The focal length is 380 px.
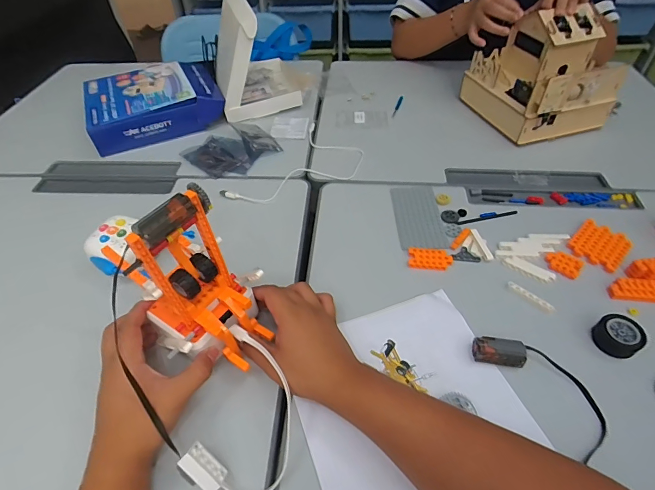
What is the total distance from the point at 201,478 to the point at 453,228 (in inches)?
16.65

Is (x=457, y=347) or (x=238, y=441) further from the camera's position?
(x=457, y=347)

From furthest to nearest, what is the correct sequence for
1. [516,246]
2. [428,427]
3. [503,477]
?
[516,246], [428,427], [503,477]

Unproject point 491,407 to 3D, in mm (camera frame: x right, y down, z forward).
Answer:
(162, 162, 382)

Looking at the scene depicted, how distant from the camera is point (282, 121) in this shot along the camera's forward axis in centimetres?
73.5

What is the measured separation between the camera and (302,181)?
623 millimetres

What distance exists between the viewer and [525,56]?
713 mm

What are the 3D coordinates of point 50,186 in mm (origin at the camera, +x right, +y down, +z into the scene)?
(-473, -100, 641)

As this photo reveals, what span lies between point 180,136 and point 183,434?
1.797ft

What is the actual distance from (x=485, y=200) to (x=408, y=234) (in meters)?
0.143

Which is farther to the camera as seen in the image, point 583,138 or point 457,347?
point 583,138

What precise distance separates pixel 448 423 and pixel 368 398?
6.6 cm

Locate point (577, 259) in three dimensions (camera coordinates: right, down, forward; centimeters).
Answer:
(31.7, 1.9, 49.4)

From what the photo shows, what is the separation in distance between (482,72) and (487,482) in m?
0.698

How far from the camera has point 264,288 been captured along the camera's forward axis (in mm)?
414

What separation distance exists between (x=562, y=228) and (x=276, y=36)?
924mm

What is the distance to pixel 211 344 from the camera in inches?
14.76

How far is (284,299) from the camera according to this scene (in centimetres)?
40.0

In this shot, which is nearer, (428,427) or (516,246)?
(428,427)

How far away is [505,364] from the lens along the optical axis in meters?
0.402

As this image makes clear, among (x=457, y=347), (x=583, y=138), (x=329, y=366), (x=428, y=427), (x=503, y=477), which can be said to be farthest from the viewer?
(x=583, y=138)

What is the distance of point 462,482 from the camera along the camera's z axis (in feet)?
0.944

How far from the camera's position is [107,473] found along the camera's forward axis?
297mm
